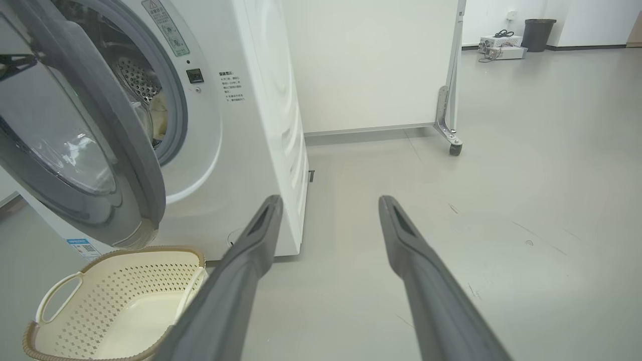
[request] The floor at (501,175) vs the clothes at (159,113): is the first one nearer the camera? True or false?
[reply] False
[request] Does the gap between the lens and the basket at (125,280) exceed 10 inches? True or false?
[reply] True
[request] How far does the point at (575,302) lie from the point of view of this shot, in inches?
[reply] Approximately 18.6 inches
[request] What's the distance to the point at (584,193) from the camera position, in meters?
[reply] Approximately 0.708 meters
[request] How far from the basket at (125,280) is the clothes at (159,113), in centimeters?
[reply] Approximately 39.5 centimeters
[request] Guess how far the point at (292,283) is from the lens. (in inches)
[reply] Approximately 23.5 inches
